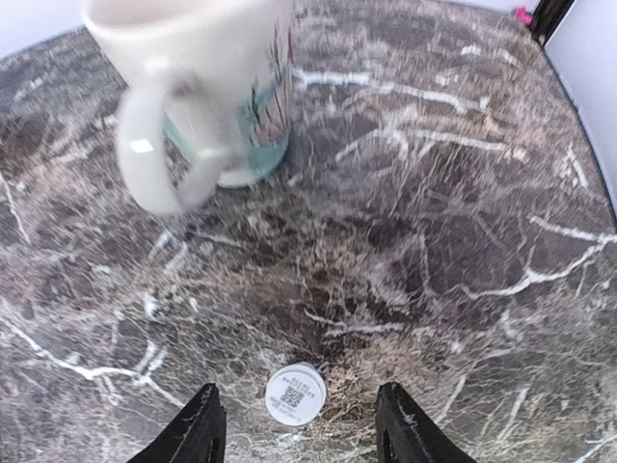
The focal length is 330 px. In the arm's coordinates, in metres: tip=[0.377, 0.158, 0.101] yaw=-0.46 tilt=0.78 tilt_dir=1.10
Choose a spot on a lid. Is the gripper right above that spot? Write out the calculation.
Lid: at (296, 393)
Where the gripper would land: (300, 383)
Offset right in the picture ≈ -0.001 m
Offset up in the picture ≈ -0.004 m
Picture right, in the arm's axes = (cos(yaw), sin(yaw)) = (cos(-0.46), sin(-0.46)) = (0.896, -0.444)
Picture up, in the arm's axes = (-sin(yaw), cos(yaw)) = (0.444, 0.896)
Move = offset right × picture right + offset up × picture up = -0.001 × (0.896, -0.444) + (-0.004) × (0.444, 0.896) = (-0.003, -0.003) m
New position = tip + move = (0.377, 0.158) + (-0.003, -0.003) = (0.374, 0.155) m
Length of the move = √((-0.003)² + (-0.003)²) = 0.004 m
Lined up (within 0.02 m)? 0.004 < 0.02, so yes
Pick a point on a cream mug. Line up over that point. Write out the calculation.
Cream mug: at (204, 65)
Where the gripper would land: (300, 383)
Offset right in the picture ≈ -0.034 m
Offset up in the picture ≈ 0.111 m
Picture right, in the arm's axes = (cos(yaw), sin(yaw)) = (cos(-0.46), sin(-0.46)) = (0.896, -0.444)
Picture up, in the arm's axes = (-sin(yaw), cos(yaw)) = (0.444, 0.896)
Move = offset right × picture right + offset up × picture up = -0.034 × (0.896, -0.444) + 0.111 × (0.444, 0.896) = (0.019, 0.115) m
New position = tip + move = (0.377, 0.158) + (0.019, 0.115) = (0.396, 0.273) m
Length of the move = √(0.019² + 0.115²) = 0.117 m
Lined up to begin with (within 0.02 m)? 0.117 ≥ 0.02, so no
